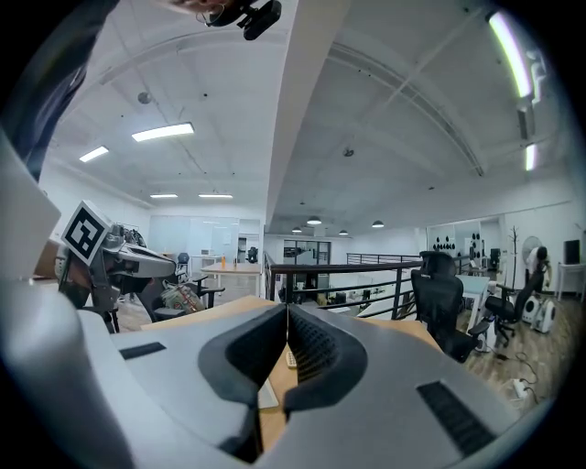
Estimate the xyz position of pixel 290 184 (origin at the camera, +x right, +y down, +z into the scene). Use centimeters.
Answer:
(1.2, -190.2, 486.8)

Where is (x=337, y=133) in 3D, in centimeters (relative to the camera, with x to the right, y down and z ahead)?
(100.5, -220.7, 246.5)

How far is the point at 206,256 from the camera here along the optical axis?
453.0 centimetres

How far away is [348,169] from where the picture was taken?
12.131ft

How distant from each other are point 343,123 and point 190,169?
184.98 inches

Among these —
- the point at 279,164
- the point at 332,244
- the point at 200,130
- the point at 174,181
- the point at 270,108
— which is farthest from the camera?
the point at 332,244

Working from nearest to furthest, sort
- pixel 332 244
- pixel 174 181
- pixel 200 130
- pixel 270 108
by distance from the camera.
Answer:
pixel 270 108, pixel 200 130, pixel 174 181, pixel 332 244

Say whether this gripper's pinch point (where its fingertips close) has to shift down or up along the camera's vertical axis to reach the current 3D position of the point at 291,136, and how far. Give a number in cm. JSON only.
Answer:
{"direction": "up", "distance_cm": 96.0}

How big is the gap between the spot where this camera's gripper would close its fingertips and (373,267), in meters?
1.581

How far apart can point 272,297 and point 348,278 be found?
7822 mm

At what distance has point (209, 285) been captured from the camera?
3.213 meters

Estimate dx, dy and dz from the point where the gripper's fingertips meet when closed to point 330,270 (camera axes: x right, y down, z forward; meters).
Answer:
(0.377, 0.266, 1.132)

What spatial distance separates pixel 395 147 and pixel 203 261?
673.1cm

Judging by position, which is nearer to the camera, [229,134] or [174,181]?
[229,134]

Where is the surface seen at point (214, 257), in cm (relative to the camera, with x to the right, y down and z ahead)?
(-271.3, 76.8, 456.8)

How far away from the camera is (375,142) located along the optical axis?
2.496 m

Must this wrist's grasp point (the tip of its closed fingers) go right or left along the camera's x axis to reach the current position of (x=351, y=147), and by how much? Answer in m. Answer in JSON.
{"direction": "right", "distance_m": 1.116}

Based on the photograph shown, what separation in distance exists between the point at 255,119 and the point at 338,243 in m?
6.110

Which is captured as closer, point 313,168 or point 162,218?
point 313,168

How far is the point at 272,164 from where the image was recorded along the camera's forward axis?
1.550 meters

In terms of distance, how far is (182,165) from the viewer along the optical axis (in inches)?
137.02

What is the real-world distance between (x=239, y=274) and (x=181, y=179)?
15.824 feet

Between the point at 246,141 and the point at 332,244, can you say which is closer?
the point at 246,141

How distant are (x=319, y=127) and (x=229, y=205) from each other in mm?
4373

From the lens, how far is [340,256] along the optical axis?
21.782 feet

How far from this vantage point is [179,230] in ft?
15.150

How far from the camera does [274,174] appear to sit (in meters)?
1.787
